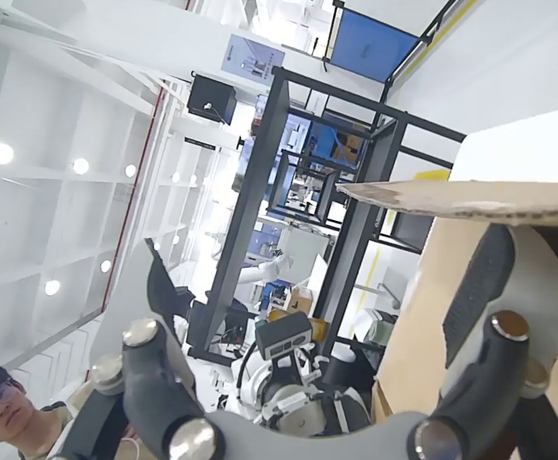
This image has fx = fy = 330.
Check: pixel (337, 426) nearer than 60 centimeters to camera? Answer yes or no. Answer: yes
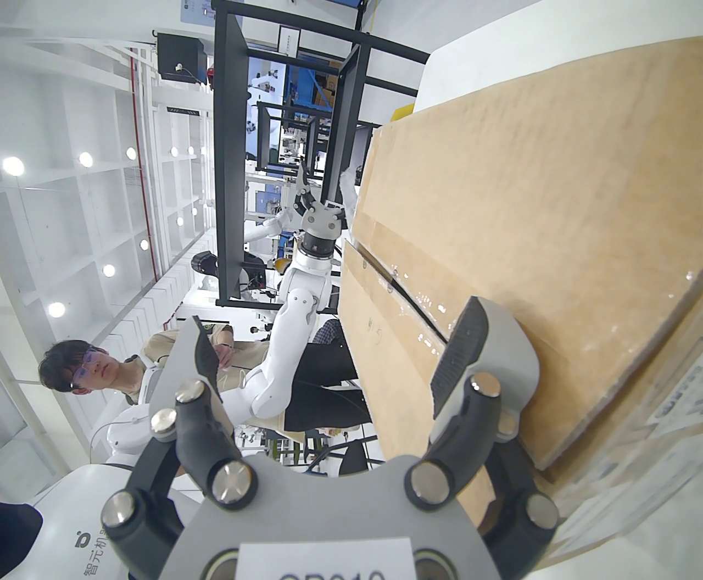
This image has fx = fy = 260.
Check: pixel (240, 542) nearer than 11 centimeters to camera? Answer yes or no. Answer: yes
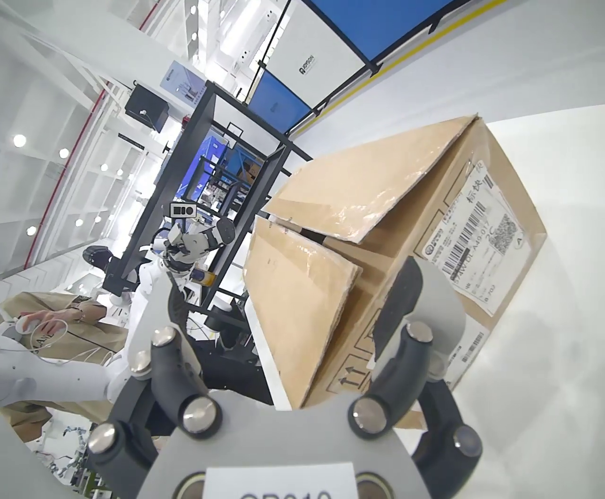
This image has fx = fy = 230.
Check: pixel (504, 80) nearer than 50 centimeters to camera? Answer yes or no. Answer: no
